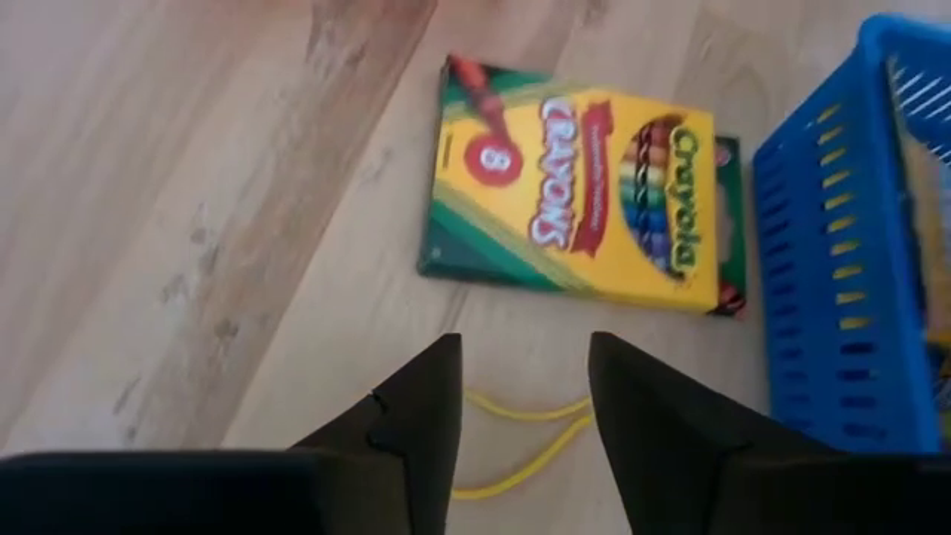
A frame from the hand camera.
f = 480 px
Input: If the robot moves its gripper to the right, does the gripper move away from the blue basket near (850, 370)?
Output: no
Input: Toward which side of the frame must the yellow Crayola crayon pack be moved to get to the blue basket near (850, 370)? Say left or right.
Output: right
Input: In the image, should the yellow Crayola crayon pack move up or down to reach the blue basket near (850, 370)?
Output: down
